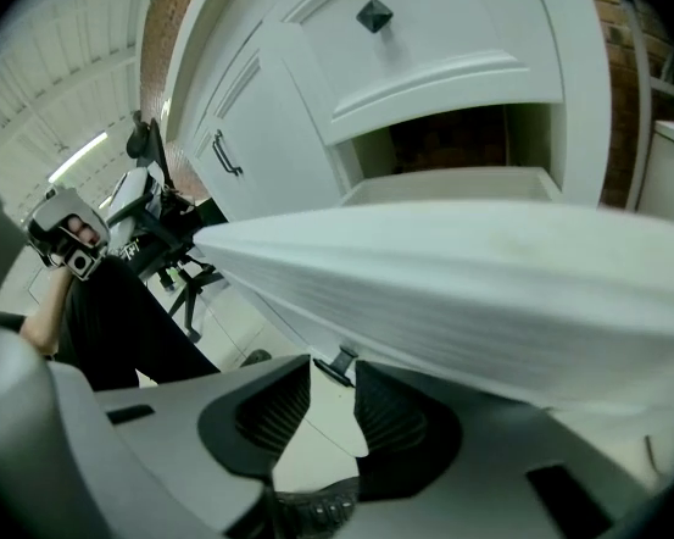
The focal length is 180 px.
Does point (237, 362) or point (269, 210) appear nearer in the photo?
point (269, 210)

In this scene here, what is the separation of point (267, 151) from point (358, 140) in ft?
0.58

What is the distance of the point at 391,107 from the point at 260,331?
0.75 m

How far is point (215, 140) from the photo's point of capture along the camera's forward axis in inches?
13.92

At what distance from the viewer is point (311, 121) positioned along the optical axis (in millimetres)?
218

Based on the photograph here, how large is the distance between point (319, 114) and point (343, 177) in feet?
0.32

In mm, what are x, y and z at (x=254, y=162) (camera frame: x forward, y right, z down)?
(354, -183, -236)

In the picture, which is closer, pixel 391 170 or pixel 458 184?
pixel 458 184

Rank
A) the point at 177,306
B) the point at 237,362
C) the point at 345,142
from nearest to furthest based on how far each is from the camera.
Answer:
the point at 345,142 < the point at 237,362 < the point at 177,306

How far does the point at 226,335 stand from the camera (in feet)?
2.37

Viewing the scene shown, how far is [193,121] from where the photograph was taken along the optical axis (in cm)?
35.4

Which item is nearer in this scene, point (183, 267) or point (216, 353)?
point (216, 353)

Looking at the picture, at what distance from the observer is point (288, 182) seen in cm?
34.2

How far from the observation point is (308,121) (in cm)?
22.0

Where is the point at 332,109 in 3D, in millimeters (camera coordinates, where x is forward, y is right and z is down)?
(192, -5, -205)

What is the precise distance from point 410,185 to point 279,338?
0.60 metres

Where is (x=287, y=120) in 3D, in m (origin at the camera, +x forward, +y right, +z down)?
(0.235, -0.077, -0.232)

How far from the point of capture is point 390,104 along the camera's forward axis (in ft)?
0.51

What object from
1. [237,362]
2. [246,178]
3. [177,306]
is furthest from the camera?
[177,306]

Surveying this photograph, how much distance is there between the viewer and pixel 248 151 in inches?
13.32

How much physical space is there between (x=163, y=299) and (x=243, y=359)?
5.170 ft

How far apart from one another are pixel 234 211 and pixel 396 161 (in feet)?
1.85

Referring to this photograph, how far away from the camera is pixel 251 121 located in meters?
0.27
